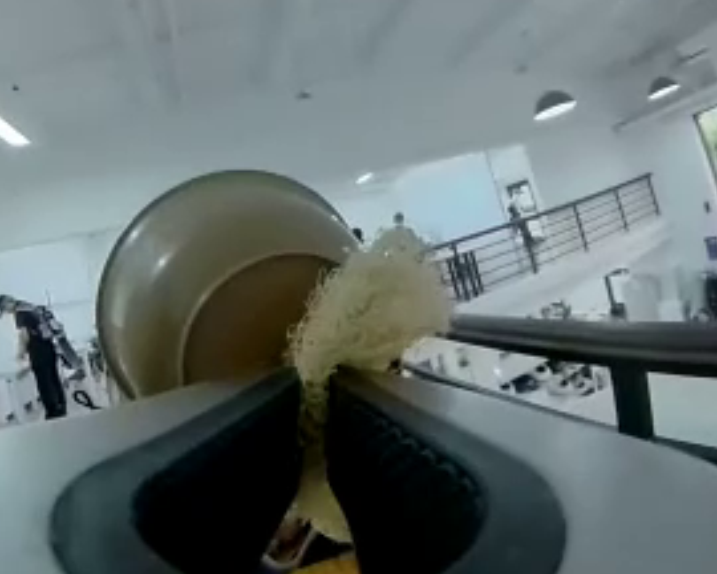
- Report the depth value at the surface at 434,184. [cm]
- 551.2 cm
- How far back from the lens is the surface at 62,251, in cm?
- 404.9 cm
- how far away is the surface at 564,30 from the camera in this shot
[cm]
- 447.1 cm
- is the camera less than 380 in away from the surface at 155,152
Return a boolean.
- true
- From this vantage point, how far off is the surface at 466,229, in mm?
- 5815 mm
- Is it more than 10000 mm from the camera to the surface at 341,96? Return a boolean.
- false
